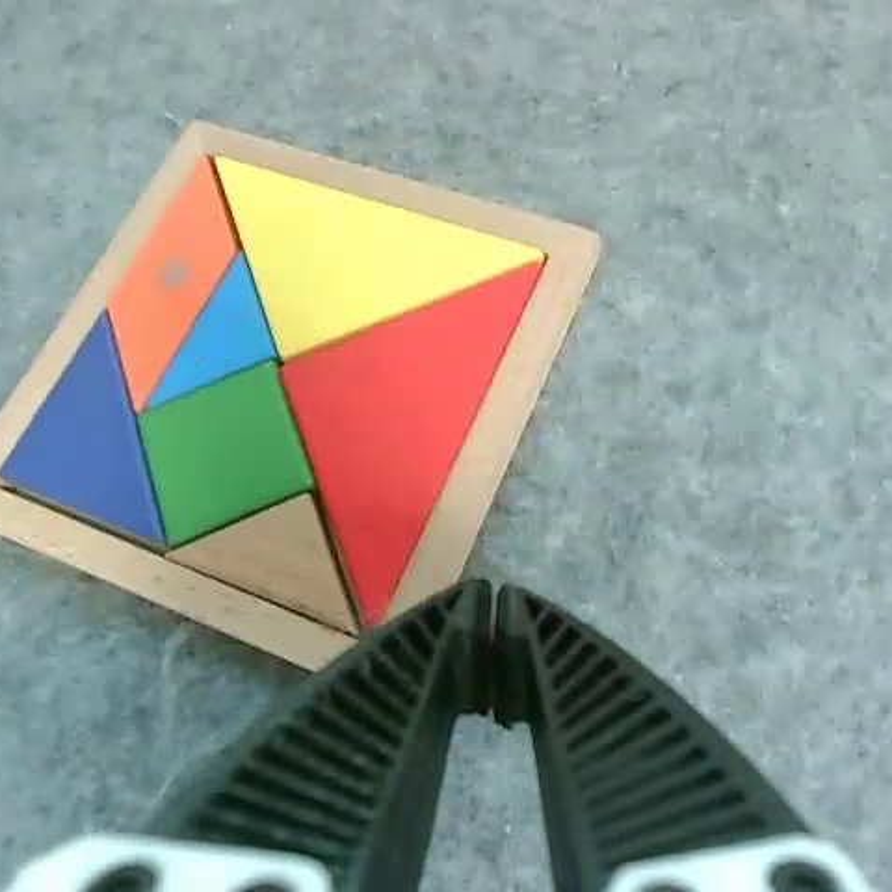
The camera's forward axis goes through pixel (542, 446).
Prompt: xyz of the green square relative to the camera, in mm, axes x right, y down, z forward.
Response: (-74, 0, 195)

